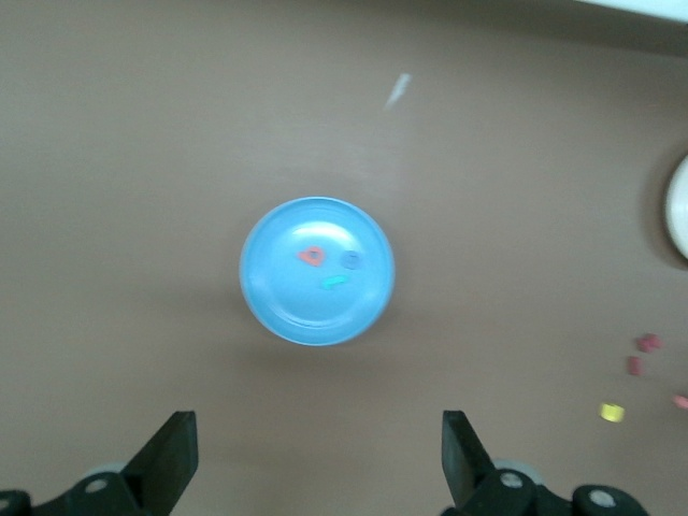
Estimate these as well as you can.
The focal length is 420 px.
You're trying to reach the blue plate located at (x=316, y=269). Move left or right?
Answer:
left
In the camera on the hand, the blue plate located at (x=316, y=269) is how much up or down from the gripper center line? (in inches)
Answer:
0.7 up
Determine if the end effector, advanced 26 inches along its pointing direction, would still be short of the blue plate located at (x=316, y=269).
Answer:
no
